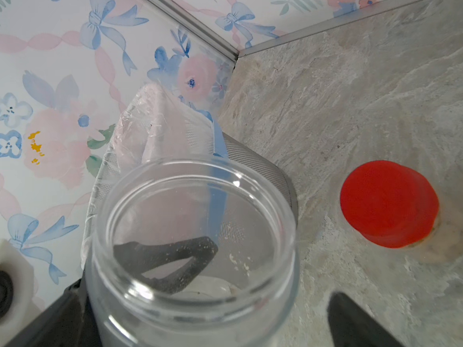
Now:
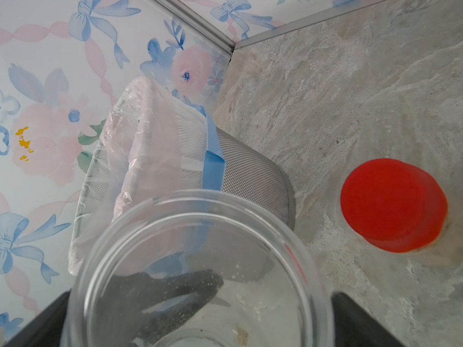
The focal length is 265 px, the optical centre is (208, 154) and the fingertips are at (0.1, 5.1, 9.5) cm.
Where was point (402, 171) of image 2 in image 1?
[397, 170]
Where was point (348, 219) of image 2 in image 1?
[347, 217]
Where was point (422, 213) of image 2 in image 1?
[415, 208]
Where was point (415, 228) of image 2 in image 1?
[409, 223]
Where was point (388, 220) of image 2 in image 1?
[383, 215]
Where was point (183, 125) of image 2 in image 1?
[191, 129]
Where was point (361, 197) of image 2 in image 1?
[358, 194]
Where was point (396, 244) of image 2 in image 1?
[391, 239]
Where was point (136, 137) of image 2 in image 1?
[149, 140]
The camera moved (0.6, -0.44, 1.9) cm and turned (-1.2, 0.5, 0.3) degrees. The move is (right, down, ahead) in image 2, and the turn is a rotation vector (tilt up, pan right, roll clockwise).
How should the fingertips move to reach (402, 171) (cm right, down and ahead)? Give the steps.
Match in image 1: (397, 170)
Lens distortion: small, but non-square pixels can throw off triangulation
Estimated depth ≈ 21.1 cm
Right of the camera ≈ 15.6 cm
Down from the camera ≈ 1.2 cm
Offset = (right, down, depth) − fingertips = (15.6, 1.2, 21.1) − (0.1, 5.1, 9.5) = (15.5, -3.9, 11.6) cm
Between the fingers? no
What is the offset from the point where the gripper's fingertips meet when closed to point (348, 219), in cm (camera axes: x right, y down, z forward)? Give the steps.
Match in image 1: (347, 217)
Lens distortion: small
Corrected for the turn = (347, 217) rotated by (1.2, -0.5, -0.3) degrees = (344, 210)
Disparity in y = 210 − 219 = -9 px, too small to triangulate
Estimated depth ≈ 23.3 cm
Right of the camera ≈ 12.4 cm
Down from the camera ≈ 5.3 cm
Offset = (right, down, depth) − fingertips = (12.4, 5.3, 23.3) − (0.1, 5.1, 9.5) = (12.3, 0.2, 13.8) cm
Between the fingers? no
